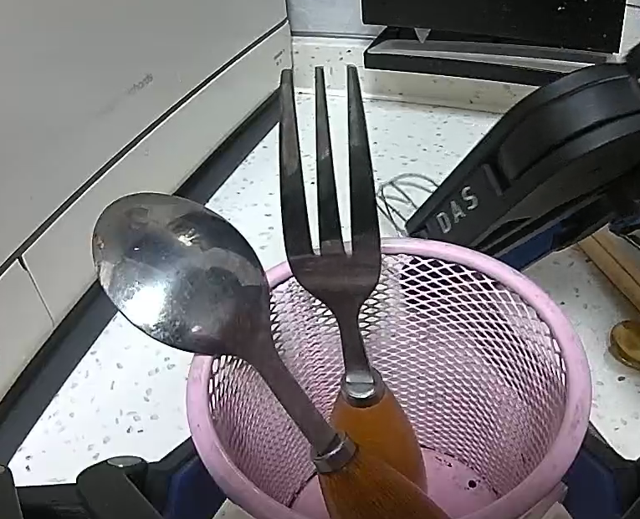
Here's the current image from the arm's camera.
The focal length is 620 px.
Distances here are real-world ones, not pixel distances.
Point column 177, row 474 lies at a distance from point column 28, row 32 of about nineteen centimetres.
Point column 624, row 414 is at a depth of twenty-two centimetres.
From point column 18, row 326 to point column 107, row 139 it is nine centimetres.
Point column 426, row 78 is at a depth of forty-two centimetres.
From the camera's viewpoint, the closer of point column 28, row 32 and point column 177, row 474 is point column 177, row 474.
The estimated depth of point column 18, row 326 from the camera is twenty-four centimetres.
The nearer to the camera, of point column 4, row 319 and point column 107, row 139, is point column 4, row 319.
